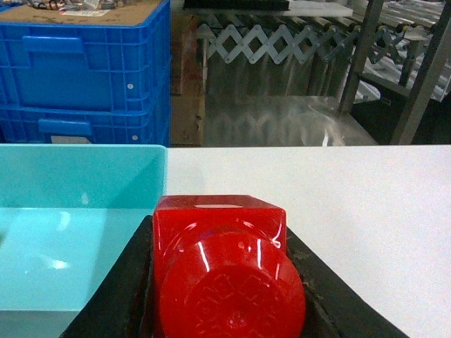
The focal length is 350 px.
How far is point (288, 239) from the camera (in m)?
0.08
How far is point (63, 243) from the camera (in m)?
0.43
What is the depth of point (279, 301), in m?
0.06
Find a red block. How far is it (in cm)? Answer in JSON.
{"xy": [219, 275], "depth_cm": 6.4}
